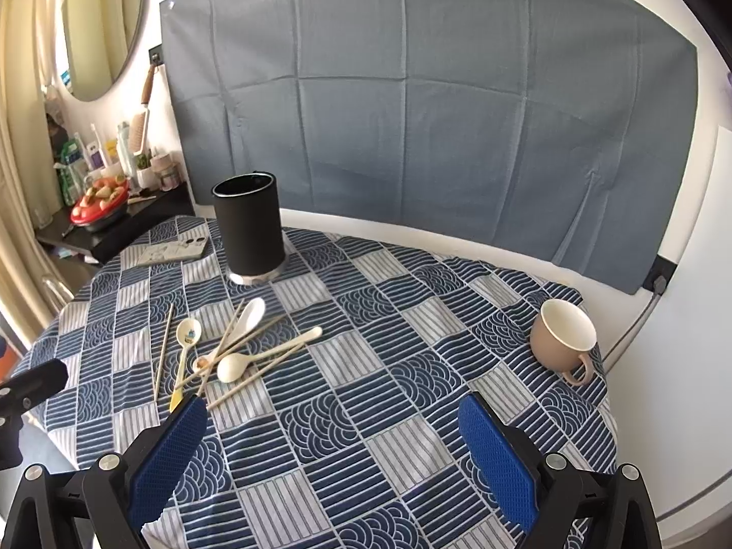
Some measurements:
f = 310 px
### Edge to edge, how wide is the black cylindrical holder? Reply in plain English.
The width across the black cylindrical holder works out to 3.8 inches.

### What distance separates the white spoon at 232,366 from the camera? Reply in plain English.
The white spoon at 232,366 has a depth from the camera of 14.8 inches.

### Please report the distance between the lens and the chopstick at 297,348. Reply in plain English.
The chopstick at 297,348 is at a depth of 16.1 inches.

